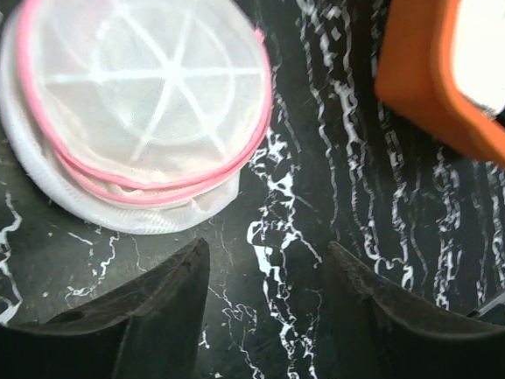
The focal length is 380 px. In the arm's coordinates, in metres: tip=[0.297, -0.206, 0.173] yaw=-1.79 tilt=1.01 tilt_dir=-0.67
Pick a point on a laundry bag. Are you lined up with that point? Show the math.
Laundry bag: at (134, 73)
Going straight down, the gripper lands at: (162, 224)
Offset right in the picture ≈ -0.023 m
Offset up in the picture ≈ 0.090 m
Picture right, in the arm's axes = (cos(yaw), sin(yaw)) = (cos(-1.79), sin(-1.79)) = (-0.217, -0.976)
Picture up, in the arm's axes = (-sin(yaw), cos(yaw)) = (0.976, -0.217)
Move = offset right × picture right + offset up × picture up = -0.023 × (-0.217, -0.976) + 0.090 × (0.976, -0.217) = (0.093, 0.003) m
New position = tip + move = (0.297, -0.206) + (0.093, 0.003) = (0.390, -0.203) m
Length of the move = √(0.093² + 0.003²) = 0.093 m
Lined up (within 0.02 m)? 0.093 ≥ 0.02, so no
